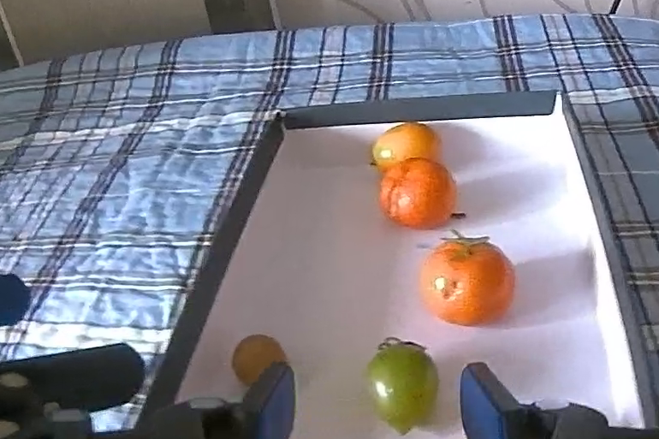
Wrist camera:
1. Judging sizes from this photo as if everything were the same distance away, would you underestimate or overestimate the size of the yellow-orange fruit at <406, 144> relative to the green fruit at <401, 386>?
Underestimate.
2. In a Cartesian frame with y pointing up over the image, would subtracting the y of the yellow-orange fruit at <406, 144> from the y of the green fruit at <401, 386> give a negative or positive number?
Negative.
